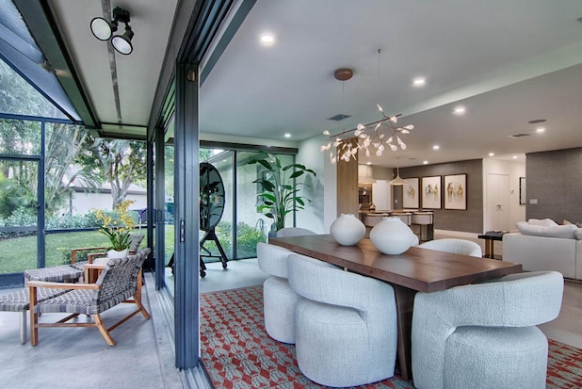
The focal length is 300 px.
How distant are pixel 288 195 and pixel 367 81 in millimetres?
3015

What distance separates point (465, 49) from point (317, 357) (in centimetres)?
280

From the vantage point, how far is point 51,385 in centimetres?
208

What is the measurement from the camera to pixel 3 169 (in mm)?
4229

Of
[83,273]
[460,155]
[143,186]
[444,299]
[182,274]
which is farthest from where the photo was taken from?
[460,155]

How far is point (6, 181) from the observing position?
4.25 m

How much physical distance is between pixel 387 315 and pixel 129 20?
261 cm

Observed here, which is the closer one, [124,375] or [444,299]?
[444,299]

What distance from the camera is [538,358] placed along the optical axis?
156cm

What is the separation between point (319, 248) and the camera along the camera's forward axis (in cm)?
281

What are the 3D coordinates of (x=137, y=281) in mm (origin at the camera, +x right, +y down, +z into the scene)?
(-1724, 976, 3399)

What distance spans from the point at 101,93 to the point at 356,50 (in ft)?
9.56

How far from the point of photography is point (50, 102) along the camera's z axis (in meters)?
4.01

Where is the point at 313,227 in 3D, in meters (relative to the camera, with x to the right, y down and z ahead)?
(0.45, 0.68, 6.19)

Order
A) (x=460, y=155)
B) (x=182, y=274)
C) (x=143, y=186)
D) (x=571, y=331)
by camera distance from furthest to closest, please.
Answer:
(x=460, y=155) > (x=143, y=186) > (x=571, y=331) > (x=182, y=274)

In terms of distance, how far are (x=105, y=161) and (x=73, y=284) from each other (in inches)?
119

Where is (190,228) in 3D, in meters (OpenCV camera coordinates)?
(-0.71, 0.24, 2.13)

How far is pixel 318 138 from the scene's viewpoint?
237 inches

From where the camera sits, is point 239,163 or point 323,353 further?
point 239,163

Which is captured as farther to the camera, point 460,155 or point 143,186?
point 460,155

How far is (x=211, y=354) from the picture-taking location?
2336 millimetres

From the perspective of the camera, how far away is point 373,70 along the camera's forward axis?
10.1 ft

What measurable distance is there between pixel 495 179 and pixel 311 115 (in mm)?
7827
